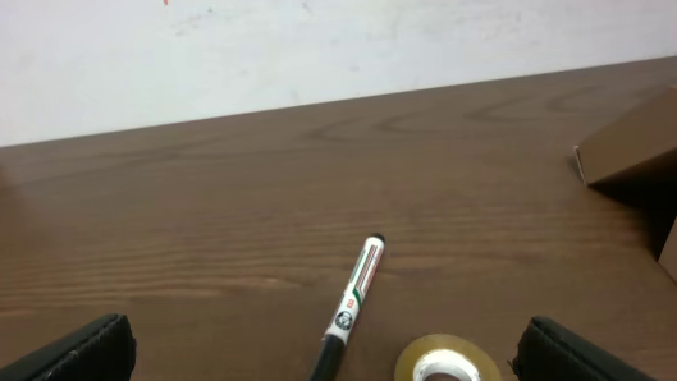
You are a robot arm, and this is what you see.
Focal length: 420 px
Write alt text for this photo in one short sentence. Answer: A marker, a roll of tape and part of a cardboard box on a brown wood-grain table, with dark gripper tips at the bottom edge.
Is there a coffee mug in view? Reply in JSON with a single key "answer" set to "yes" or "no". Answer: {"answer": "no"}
what is distance between the pale wall at <292, 38> and the point at <260, 214>
Measure in millimeters. Answer: ~272mm
What depth does the camera see the pale wall at <292, 38> at? Measure in millimeters. Answer: ~552mm
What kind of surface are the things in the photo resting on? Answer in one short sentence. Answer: They are resting on a dark brown surface with a wood grain.
